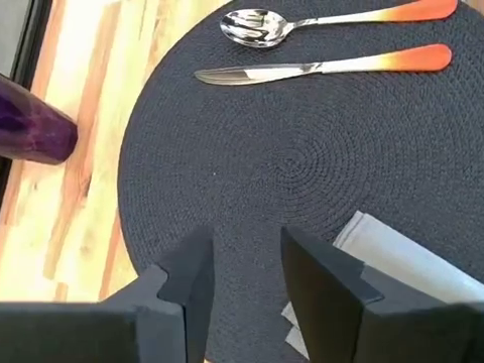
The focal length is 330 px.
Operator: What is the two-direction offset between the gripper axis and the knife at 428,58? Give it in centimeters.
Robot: It's 16.1 cm to the right and 6.2 cm up.
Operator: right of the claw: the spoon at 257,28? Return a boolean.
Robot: true
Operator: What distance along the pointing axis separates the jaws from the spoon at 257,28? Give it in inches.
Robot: 9.9 in forward.
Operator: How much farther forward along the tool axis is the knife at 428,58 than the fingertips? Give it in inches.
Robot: I'd say 7.7 in.
